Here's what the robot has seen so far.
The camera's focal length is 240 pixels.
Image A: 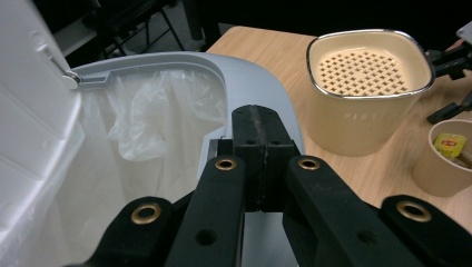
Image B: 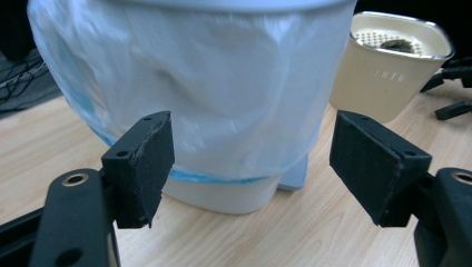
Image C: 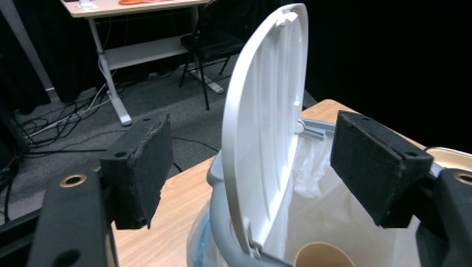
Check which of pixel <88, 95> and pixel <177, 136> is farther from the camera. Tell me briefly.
My answer is pixel <88, 95>.
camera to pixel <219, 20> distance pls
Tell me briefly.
1.75 m, roughly.
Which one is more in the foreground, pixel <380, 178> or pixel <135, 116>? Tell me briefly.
Pixel <380, 178> sits closer.
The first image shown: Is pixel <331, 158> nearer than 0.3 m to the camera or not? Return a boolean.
False
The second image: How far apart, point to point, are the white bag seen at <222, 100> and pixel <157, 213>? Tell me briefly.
My estimate is 0.21 m.
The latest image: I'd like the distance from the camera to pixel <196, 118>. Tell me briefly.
Somewhere near 1.75 m.
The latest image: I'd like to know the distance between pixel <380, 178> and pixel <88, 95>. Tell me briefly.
My estimate is 2.26 m.
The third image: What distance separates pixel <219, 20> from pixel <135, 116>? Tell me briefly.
~0.93 m
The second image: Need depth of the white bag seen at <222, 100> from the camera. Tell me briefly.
I'd say 0.14 m.
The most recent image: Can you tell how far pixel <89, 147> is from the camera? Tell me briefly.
It's about 1.50 m away.
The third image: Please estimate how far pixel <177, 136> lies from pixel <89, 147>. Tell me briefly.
About 0.54 m apart.
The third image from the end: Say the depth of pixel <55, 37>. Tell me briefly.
The depth is 1.65 m.
